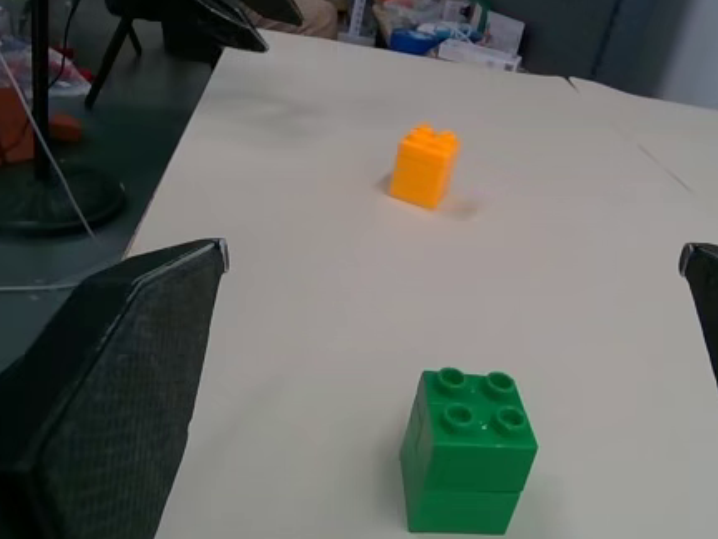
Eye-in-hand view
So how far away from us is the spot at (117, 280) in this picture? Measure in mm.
The camera is 79 mm from the spot at (117, 280).

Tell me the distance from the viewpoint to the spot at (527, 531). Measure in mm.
About 206 mm from the camera.

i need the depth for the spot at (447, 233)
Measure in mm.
368 mm or so.

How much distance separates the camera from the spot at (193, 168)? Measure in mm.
375 mm from the camera.

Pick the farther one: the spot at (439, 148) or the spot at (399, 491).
The spot at (439, 148) is farther.

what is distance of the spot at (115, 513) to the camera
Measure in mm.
Somewhere near 69 mm.

